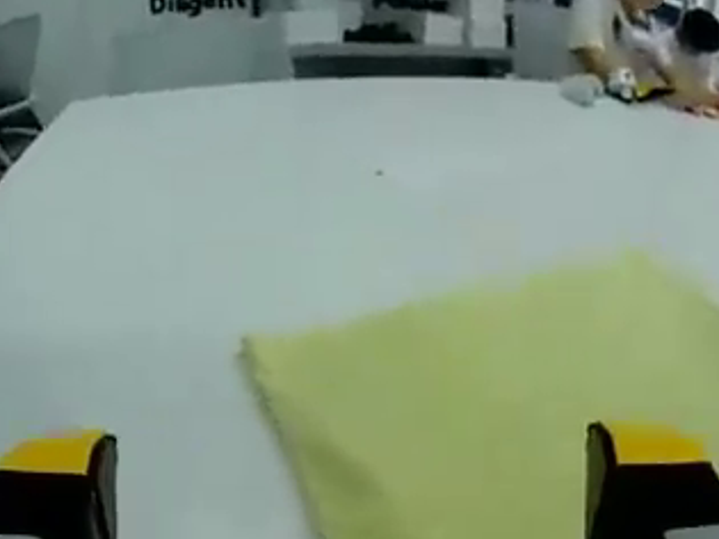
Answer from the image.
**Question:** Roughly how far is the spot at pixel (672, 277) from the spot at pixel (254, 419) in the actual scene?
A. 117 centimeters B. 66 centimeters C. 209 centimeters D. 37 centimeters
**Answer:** D

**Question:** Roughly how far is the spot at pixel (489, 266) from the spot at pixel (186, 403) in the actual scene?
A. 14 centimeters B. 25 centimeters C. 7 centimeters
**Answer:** B

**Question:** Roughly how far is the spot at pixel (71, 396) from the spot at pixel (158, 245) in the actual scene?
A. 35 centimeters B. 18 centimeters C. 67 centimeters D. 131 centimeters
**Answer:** B

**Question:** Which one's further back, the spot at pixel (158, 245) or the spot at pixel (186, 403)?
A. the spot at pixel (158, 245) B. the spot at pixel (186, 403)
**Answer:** A

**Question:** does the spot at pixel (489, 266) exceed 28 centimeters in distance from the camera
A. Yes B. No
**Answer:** A

